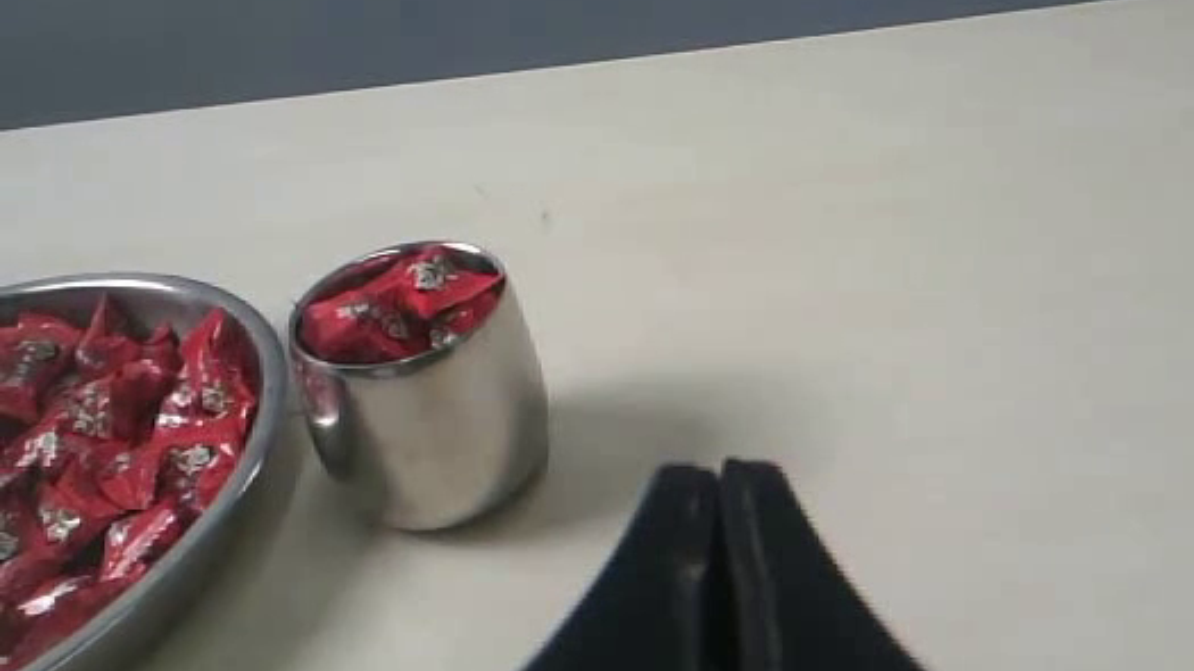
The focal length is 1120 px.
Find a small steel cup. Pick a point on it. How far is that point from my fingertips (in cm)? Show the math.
Where the fingertips would meet: at (719, 540), depth ~ 12.0 cm
Small steel cup: at (433, 437), depth ~ 33.8 cm
Ahead = object depth - fingertip depth = 33.8 - 12.0 = 21.8 cm
Right of the fingertips ~ -8.7 cm
Down from the fingertips ~ 2.7 cm
Straight-line distance = sqrt(ahead**2 + right**2 + down**2) = sqrt(21.8**2 + (-8.7)**2 + 2.7**2) = 23.6 cm
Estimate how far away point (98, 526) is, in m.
0.364
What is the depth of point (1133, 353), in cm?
40.8
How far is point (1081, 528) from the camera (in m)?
0.344
